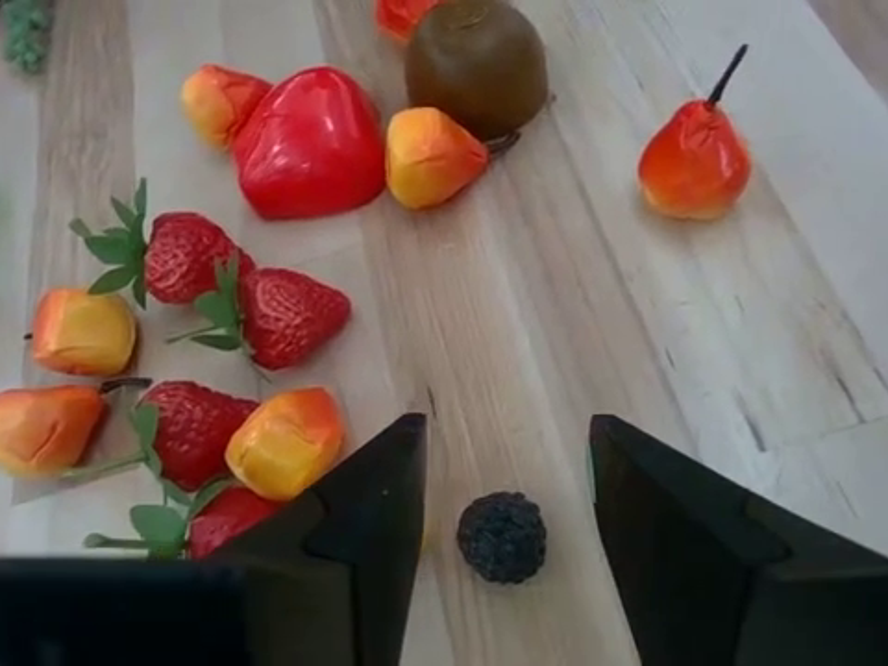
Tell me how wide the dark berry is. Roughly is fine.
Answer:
roughly 2 centimetres
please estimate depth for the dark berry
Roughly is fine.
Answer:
roughly 15 centimetres
